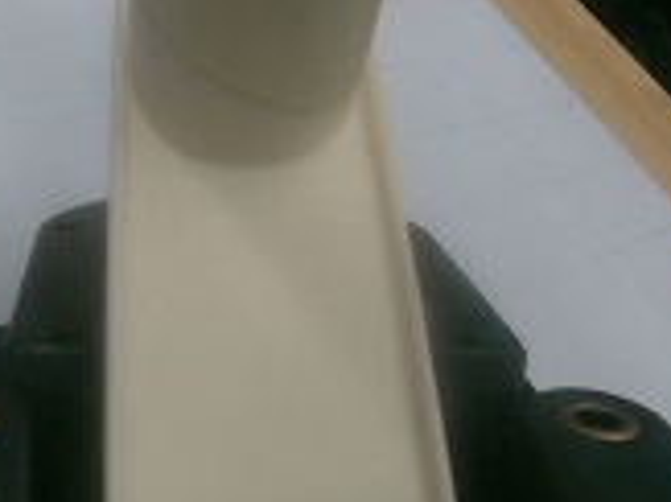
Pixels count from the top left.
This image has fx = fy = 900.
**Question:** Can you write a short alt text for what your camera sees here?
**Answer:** A blurry close-up of a flat cream strip with a beige rounded piece at its top, between dark parts over a pale surface with a wooden edge.

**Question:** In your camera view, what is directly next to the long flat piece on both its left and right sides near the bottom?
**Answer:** Dark gripper-like parts

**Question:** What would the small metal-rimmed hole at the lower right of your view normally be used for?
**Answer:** Taking a screw or bolt

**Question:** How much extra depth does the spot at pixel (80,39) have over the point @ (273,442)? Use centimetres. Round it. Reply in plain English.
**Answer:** Relative to the camera, the spot at pixel (80,39) is deeper than the point @ (273,442) by 18 centimeters.

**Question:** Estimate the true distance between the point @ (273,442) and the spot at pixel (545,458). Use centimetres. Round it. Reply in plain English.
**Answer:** Taking depth into account, the point @ (273,442) and the spot at pixel (545,458) are 2 centimeters apart.

